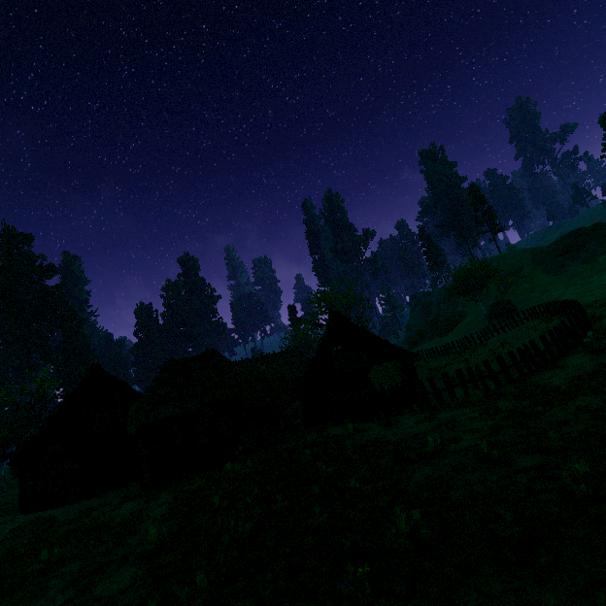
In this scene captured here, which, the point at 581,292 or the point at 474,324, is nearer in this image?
the point at 581,292

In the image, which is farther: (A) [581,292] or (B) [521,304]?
(B) [521,304]

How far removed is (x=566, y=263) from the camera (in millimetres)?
51092

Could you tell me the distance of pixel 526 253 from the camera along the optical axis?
5773 centimetres

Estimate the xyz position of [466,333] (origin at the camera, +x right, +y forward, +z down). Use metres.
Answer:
(25.72, 48.71, 4.80)

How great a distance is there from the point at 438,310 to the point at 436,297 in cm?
336

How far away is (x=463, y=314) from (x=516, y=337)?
38.1m

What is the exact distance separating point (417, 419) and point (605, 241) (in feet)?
192

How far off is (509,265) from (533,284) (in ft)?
22.4

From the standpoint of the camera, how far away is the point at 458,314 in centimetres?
6076

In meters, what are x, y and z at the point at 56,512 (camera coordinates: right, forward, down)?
(-11.50, 14.53, 9.78)

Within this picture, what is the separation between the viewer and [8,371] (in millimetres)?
79452

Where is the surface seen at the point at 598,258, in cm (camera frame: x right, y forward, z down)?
(4483, 4696, -670)

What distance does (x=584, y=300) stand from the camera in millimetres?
37729

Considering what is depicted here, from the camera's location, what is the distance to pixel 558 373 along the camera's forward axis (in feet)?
39.1

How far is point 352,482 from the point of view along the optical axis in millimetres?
7202

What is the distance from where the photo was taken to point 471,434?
9190mm

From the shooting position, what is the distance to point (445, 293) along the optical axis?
236 ft

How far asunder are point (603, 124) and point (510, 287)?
4687 centimetres

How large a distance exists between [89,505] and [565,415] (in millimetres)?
19712
